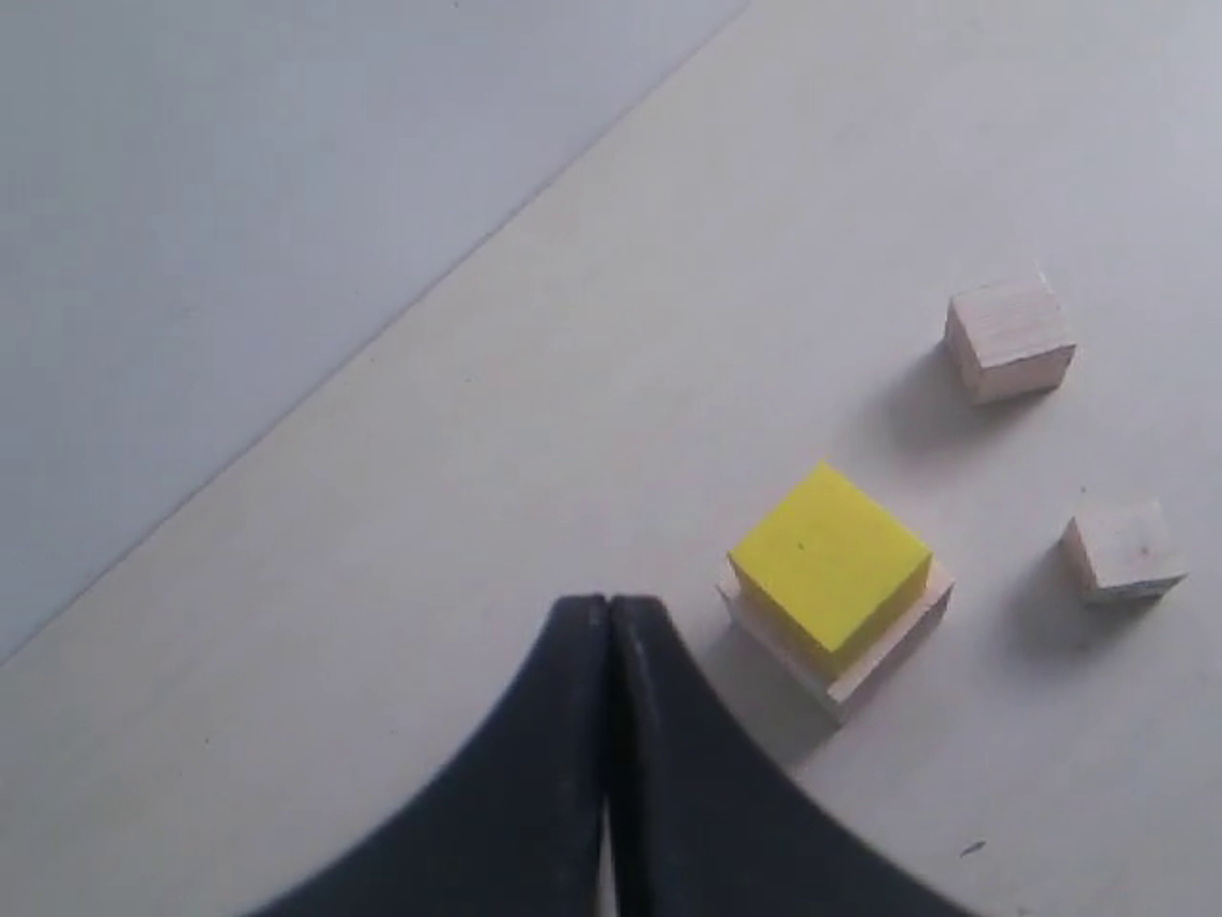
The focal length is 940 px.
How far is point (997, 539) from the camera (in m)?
0.515
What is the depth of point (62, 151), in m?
0.453
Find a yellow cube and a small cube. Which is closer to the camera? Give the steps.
Yellow cube: at (833, 564), depth ≈ 39.1 cm
Small cube: at (1007, 329), depth ≈ 51.3 cm
Comparison: 39.1 < 51.3
Closer to the camera: yellow cube
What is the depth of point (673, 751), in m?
0.081
